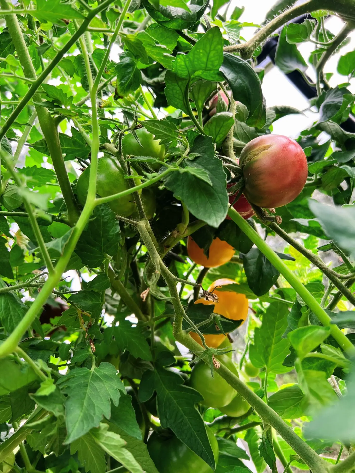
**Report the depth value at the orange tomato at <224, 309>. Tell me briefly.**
Somewhere near 521 millimeters.

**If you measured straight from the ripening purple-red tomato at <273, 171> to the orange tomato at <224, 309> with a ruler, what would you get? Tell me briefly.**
My estimate is 201 millimeters.

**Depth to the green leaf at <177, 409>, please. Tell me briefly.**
Around 409 millimeters.

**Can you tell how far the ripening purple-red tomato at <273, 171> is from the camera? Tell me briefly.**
Roughly 375 millimeters from the viewpoint.

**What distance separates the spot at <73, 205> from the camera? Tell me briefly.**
Its depth is about 391 millimeters.

